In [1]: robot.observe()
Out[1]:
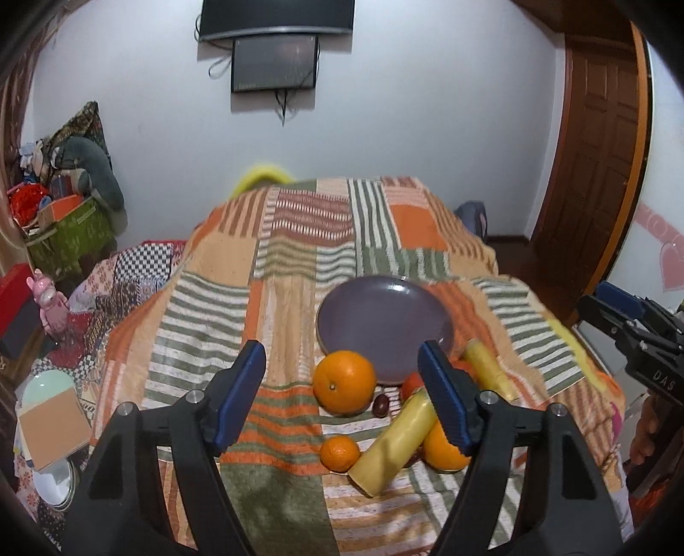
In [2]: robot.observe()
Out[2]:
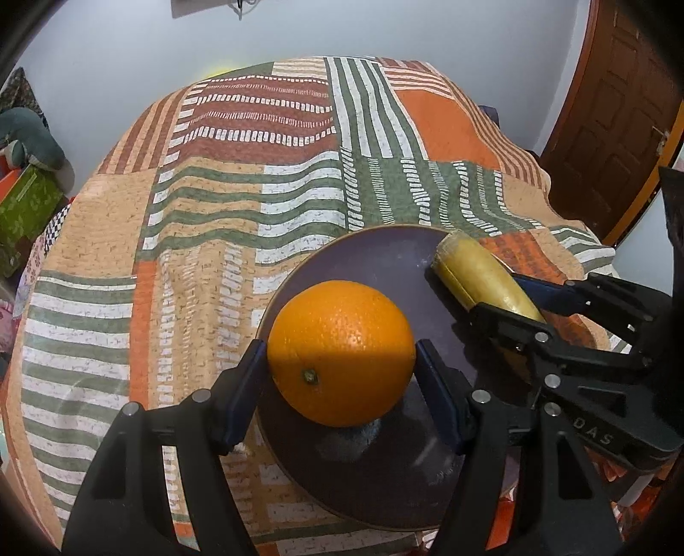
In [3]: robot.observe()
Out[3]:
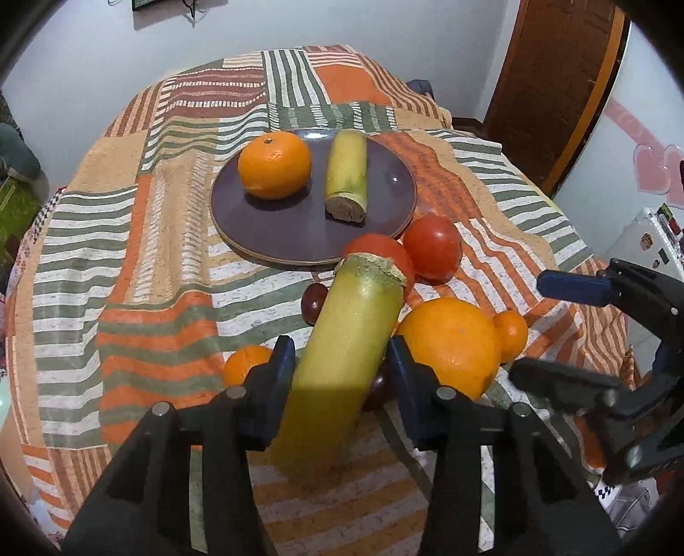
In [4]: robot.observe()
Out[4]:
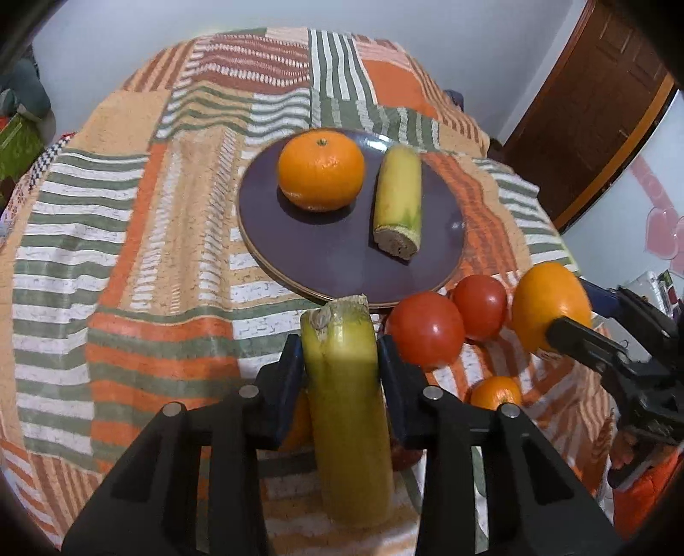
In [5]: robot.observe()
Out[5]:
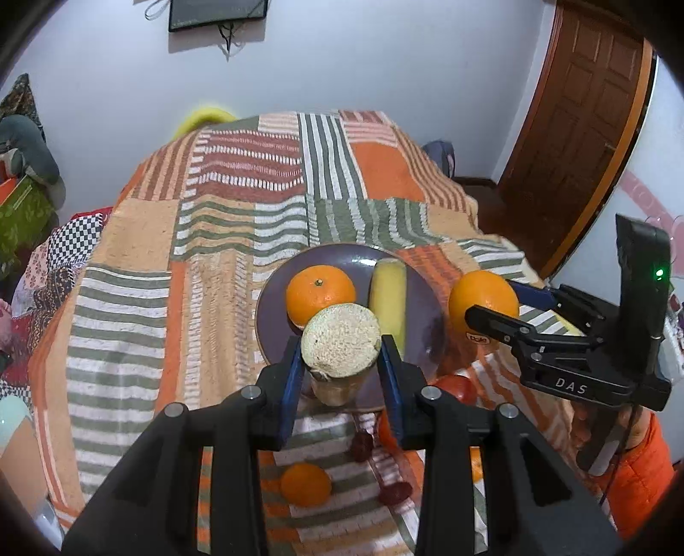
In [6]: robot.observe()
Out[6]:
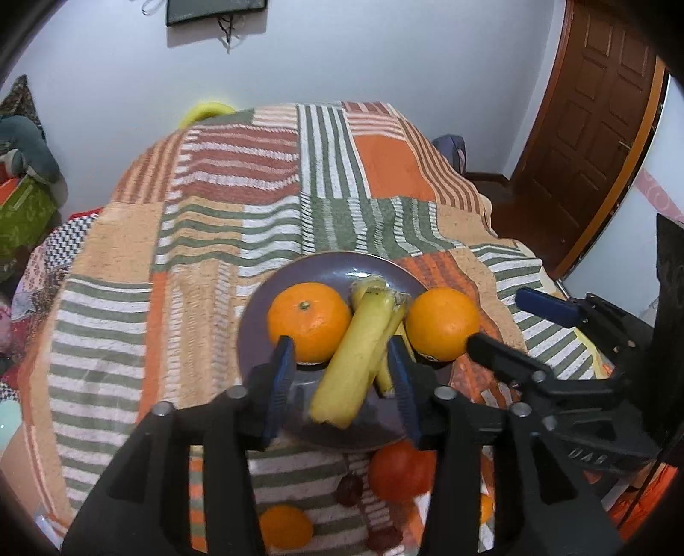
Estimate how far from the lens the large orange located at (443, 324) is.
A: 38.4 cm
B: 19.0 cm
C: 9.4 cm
B
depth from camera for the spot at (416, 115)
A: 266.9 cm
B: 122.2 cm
B
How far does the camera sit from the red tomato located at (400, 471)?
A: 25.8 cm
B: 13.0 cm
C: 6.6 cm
B
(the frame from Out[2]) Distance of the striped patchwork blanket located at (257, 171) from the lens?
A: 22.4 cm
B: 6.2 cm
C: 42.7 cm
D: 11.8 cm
A
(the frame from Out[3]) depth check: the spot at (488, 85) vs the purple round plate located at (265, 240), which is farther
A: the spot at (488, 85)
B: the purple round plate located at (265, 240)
A
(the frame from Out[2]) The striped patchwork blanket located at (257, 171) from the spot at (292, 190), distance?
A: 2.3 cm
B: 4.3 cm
B
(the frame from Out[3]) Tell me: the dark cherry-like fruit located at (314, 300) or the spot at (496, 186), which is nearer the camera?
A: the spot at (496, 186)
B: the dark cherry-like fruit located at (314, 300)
B
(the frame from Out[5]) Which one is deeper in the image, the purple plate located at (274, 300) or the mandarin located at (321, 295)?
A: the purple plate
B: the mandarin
A
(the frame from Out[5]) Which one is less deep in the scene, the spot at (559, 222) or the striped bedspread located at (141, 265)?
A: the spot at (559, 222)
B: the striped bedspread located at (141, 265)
B
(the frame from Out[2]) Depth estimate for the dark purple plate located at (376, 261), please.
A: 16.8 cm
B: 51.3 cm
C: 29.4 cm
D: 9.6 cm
A
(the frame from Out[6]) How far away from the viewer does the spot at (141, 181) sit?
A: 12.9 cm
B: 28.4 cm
B
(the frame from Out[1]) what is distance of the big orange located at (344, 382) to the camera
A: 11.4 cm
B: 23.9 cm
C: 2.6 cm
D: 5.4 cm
B
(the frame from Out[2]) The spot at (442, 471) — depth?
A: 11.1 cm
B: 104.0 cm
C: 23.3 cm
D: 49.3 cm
A
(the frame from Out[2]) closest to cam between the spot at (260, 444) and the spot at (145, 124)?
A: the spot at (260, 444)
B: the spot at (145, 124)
A
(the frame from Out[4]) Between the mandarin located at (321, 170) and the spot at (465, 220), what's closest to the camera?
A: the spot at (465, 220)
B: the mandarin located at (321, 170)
B
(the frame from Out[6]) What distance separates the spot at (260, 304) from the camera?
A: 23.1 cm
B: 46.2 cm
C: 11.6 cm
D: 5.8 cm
A
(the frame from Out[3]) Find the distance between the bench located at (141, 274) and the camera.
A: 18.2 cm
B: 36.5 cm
A
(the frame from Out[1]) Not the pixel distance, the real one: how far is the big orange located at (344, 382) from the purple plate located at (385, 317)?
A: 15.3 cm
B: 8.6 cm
A
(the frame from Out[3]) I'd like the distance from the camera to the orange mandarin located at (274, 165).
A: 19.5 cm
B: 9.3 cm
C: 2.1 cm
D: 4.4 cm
A
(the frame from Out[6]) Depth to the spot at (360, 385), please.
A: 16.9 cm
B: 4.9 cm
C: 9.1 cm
A
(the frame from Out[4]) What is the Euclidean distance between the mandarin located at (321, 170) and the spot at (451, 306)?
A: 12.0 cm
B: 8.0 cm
A
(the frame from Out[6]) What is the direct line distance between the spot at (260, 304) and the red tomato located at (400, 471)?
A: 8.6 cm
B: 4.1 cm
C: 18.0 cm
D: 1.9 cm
C
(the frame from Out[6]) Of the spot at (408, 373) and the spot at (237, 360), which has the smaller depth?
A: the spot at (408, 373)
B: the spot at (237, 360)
A
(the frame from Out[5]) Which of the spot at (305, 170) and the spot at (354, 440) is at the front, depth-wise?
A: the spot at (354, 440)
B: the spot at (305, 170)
A
